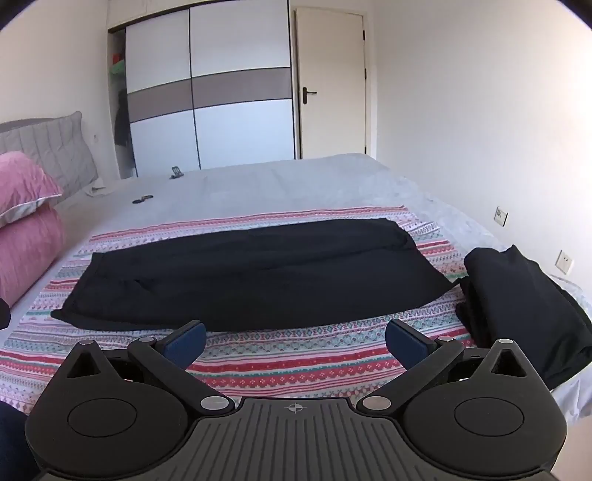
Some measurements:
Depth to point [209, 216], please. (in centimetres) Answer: about 89.6 centimetres
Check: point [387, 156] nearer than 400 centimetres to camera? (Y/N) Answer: Y
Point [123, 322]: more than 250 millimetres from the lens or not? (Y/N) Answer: Y
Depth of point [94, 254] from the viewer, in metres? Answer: about 0.648 metres
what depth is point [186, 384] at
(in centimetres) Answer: about 6.3 centimetres
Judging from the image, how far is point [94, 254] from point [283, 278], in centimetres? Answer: about 58.1 centimetres
